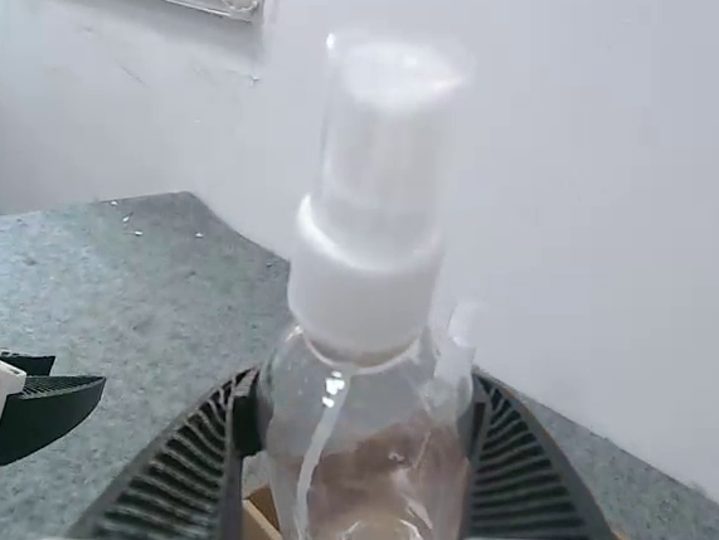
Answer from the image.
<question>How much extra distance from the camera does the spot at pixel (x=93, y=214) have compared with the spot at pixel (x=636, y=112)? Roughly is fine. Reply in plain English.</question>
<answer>0.26 meters farther.</answer>
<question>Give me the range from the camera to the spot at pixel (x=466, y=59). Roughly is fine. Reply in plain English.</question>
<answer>Looks like 0.48 meters.</answer>
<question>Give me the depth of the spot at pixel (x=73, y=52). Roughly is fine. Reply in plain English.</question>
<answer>0.84 meters or so.</answer>
